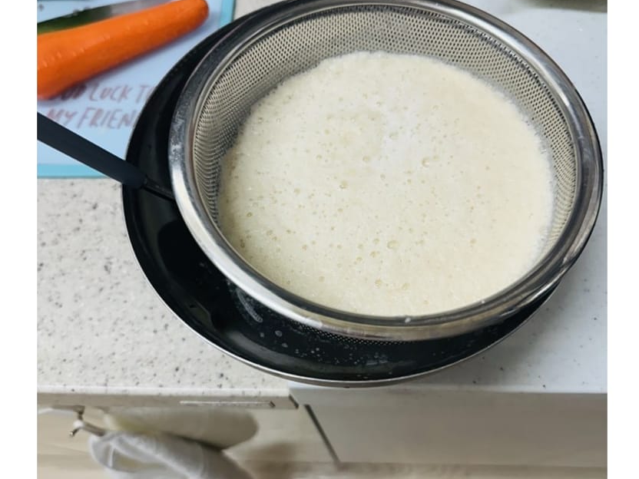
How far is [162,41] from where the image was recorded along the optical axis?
2.24 feet

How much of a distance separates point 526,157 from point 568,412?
252 millimetres

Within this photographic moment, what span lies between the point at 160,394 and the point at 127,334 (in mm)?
59

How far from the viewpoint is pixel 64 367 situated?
0.56 m

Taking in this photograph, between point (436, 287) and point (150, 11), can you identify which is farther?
point (150, 11)

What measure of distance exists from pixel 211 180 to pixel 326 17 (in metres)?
0.17

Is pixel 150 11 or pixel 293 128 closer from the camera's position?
pixel 293 128

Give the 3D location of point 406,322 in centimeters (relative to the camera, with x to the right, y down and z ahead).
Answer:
(5, 5, 39)

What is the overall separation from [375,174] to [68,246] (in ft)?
0.95

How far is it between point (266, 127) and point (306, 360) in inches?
7.8

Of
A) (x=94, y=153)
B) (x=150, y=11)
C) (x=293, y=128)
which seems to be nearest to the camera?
(x=94, y=153)

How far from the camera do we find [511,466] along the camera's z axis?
1055 millimetres

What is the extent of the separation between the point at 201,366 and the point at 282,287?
0.16 meters

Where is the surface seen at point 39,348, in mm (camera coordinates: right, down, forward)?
(-240, 93, 564)

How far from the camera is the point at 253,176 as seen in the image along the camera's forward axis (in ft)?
1.70

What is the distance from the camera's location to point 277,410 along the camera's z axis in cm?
65

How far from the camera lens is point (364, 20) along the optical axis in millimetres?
544

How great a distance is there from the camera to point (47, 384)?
56cm

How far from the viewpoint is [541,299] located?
0.46 m

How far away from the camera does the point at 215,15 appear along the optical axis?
0.71m

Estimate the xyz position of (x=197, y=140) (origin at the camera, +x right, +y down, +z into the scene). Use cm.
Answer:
(-9, -7, 48)

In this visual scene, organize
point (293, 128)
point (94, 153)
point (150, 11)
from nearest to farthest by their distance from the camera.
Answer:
point (94, 153), point (293, 128), point (150, 11)

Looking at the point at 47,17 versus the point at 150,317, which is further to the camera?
the point at 47,17
